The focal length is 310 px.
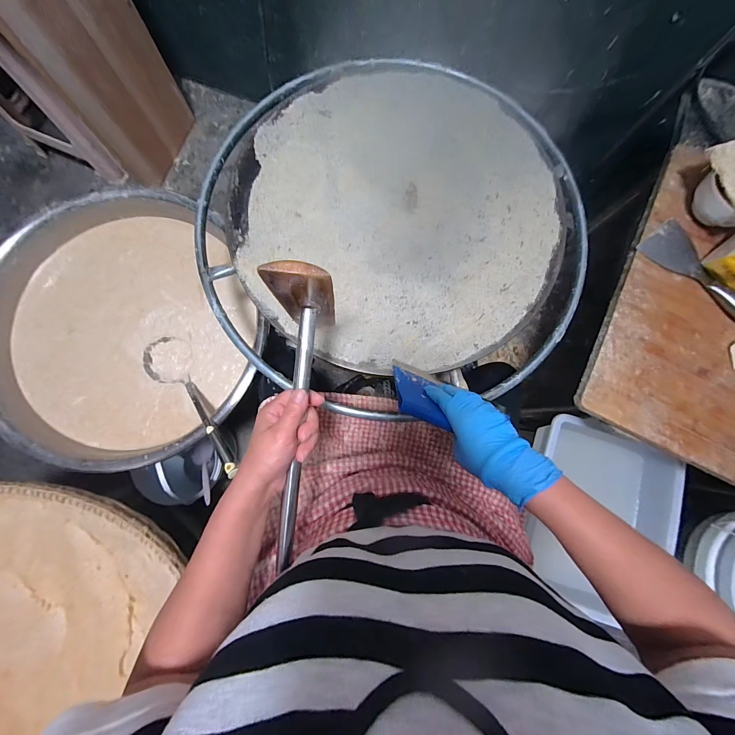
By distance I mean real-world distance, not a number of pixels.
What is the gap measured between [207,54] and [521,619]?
5.375 feet

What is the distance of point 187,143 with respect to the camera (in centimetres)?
112.5

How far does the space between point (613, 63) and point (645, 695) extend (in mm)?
1166

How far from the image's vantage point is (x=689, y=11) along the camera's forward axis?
2.126 ft

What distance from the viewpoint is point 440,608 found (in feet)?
0.74

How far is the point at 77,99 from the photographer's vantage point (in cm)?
78.8

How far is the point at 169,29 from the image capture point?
3.373ft

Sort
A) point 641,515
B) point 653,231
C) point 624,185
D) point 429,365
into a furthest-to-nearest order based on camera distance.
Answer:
point 624,185 → point 641,515 → point 653,231 → point 429,365

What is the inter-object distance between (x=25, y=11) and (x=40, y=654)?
1258 mm

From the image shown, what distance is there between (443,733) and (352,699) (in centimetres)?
5.0

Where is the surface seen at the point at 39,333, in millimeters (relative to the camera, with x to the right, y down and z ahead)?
(-720, -74, 692)

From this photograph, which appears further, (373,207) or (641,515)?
(641,515)

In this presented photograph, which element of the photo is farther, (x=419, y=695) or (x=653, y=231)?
(x=653, y=231)

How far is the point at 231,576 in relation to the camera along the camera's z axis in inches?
12.25

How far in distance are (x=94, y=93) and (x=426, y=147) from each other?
0.91 metres

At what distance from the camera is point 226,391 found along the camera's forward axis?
69.3 cm

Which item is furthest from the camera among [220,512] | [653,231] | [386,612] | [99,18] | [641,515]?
[99,18]

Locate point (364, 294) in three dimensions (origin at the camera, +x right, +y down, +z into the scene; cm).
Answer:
(-0.5, -11.9, 51.5)

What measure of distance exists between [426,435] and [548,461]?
279 millimetres

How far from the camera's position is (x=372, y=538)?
31.6cm

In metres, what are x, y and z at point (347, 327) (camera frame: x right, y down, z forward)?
(-0.032, -0.064, 0.505)

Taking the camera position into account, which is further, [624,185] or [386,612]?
[624,185]

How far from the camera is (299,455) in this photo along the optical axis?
0.33m
